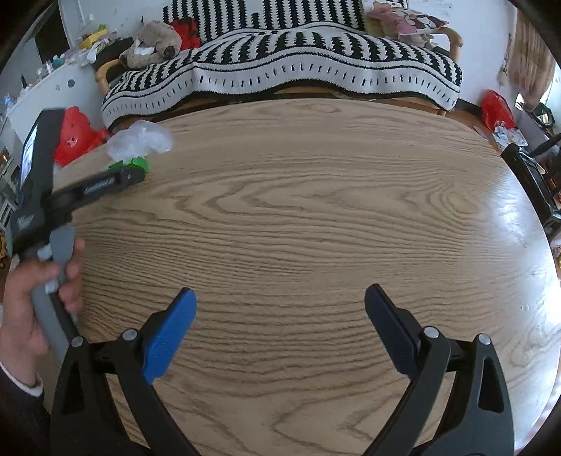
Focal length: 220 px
(1) Checking: how far is the spot at (326, 377) from my camera right now in cm? Tell me briefly.
Solution: Around 11.3 cm.
(2) Checking: how far is the spot at (281, 344) from my camera right now in cm? Tell me briefly.
Solution: Around 12.8 cm.
(3) Checking: how far is the spot at (184, 350) from my camera right now in cm? Tell me briefly.
Solution: Around 12.8 cm.
(4) Checking: how far is the spot at (361, 186) from my camera right now in cm? Tell me briefly.
Solution: Around 19.0 cm.
(5) Checking: how far is the spot at (241, 72) from my camera right now in cm? Tell me briefly.
Solution: Around 60.1 cm.
(6) Checking: how far is the spot at (254, 182) from my camera right now in cm? Tell me briefly.
Solution: Around 20.4 cm.
